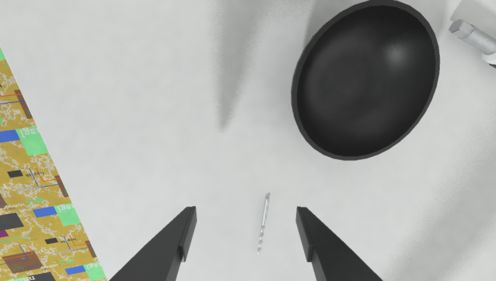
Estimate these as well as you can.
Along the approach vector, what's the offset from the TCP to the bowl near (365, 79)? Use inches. Around 2.0 inches.
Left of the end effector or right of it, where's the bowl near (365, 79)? Right.
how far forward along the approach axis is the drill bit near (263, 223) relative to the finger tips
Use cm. Around 4.2 centimeters.
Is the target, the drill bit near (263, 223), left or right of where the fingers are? Right.
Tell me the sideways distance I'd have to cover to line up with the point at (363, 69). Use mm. Right by 82 millimeters.
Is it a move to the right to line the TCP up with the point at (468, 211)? Yes.
